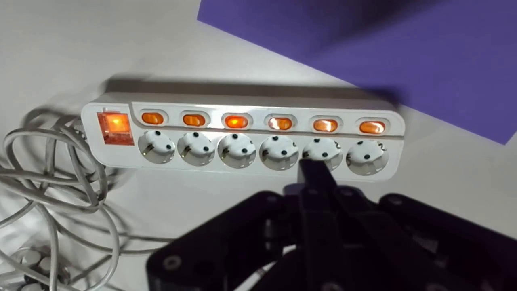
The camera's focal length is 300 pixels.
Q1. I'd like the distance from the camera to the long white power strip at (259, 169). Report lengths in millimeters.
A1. 306 millimeters

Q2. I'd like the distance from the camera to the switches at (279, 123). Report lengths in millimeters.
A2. 283 millimeters

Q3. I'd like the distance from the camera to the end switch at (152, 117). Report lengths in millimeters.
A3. 285 millimeters

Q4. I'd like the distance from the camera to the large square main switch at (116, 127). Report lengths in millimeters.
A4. 291 millimeters

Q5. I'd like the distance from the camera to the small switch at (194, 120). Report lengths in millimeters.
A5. 283 millimeters

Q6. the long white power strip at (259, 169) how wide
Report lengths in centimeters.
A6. 9.3 centimeters

